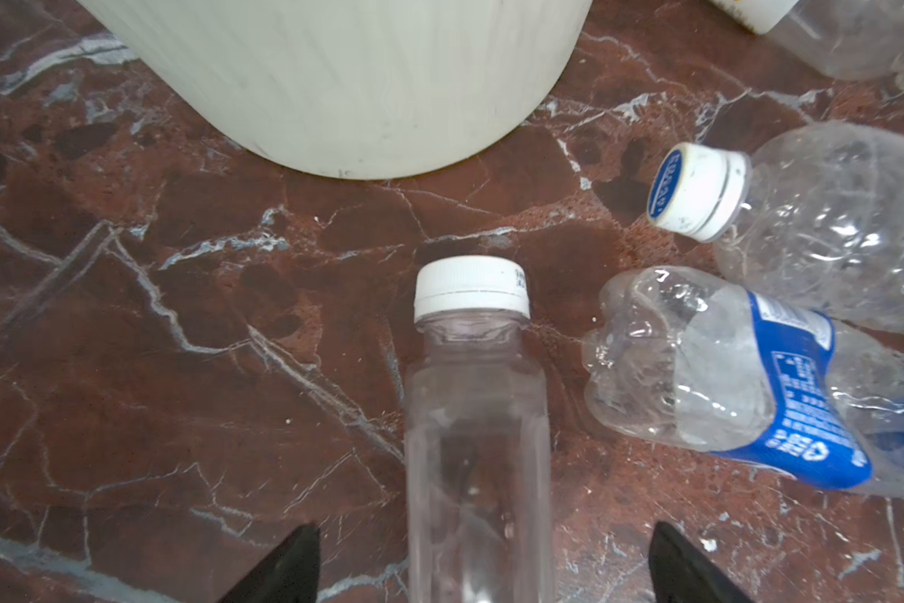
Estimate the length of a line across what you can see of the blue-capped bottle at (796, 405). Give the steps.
True size ≈ 5.9 cm
Endpoints: (779, 471), (822, 314)
Size in the image = √((822 − 779)² + (471 − 314)²) = 163 px
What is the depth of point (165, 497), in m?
0.154
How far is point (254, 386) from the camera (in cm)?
16.2
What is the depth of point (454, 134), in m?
0.160
